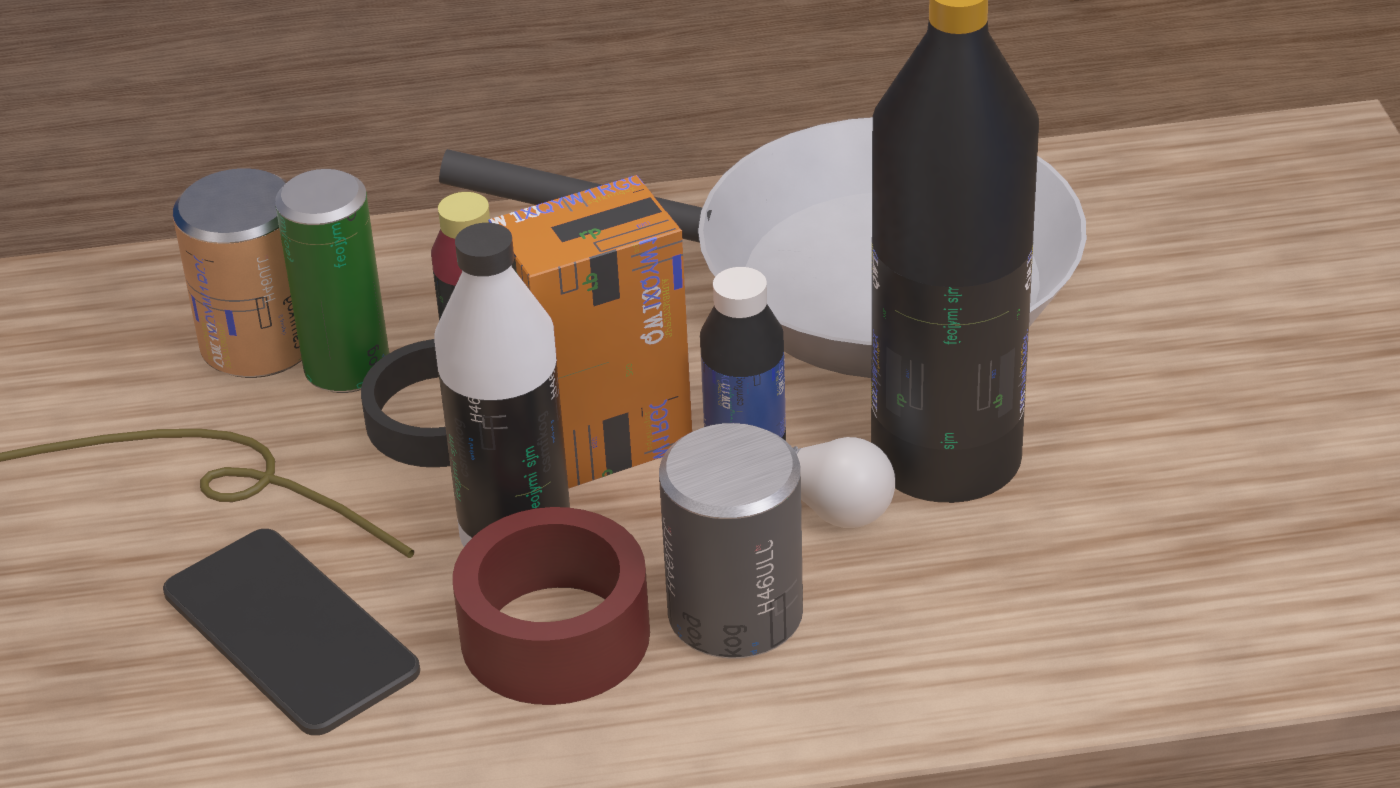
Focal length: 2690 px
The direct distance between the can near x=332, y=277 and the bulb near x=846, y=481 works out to 0.3 m.
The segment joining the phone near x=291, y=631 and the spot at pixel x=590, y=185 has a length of 0.4 m.
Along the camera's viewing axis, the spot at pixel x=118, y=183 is 2.9 m out.
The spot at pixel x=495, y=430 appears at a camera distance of 1.4 m.
